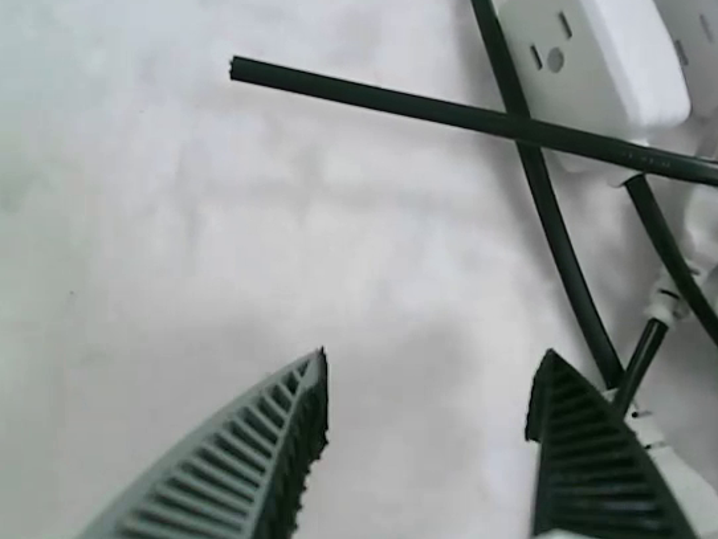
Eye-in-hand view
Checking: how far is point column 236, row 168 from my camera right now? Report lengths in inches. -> 6
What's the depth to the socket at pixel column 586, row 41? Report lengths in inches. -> 5
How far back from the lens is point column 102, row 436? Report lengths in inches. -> 5
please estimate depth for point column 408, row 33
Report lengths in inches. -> 6
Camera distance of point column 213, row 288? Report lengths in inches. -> 5
